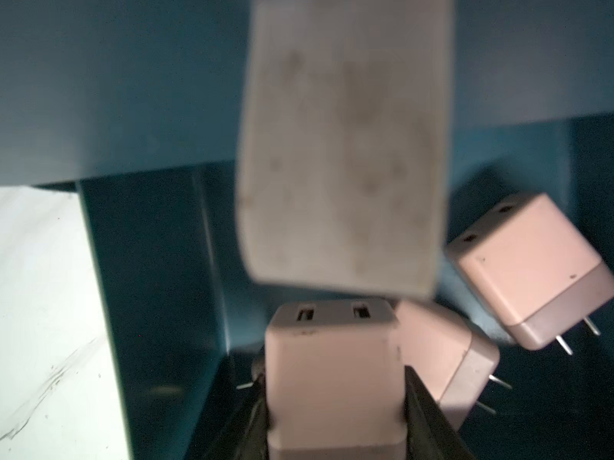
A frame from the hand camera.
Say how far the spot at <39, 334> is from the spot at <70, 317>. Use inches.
About 1.5 inches
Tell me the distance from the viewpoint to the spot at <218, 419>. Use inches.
About 8.3 inches
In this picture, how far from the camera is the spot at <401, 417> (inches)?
About 2.8 inches
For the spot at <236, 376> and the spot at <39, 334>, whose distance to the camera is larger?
The spot at <39, 334>
